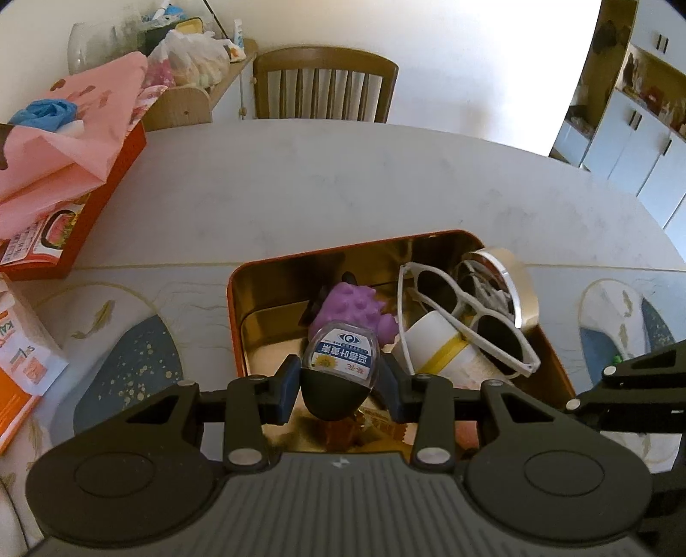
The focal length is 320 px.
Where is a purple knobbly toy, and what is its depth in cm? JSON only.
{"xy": [356, 304], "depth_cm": 19.3}
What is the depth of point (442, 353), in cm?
17.8
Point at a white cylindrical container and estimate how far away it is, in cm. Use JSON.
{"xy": [437, 347], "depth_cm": 18.0}
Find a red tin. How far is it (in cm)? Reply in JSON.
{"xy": [234, 309], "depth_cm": 17.5}
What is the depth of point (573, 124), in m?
2.05
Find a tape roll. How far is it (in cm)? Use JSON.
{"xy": [515, 283], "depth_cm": 17.4}
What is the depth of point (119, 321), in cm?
22.5
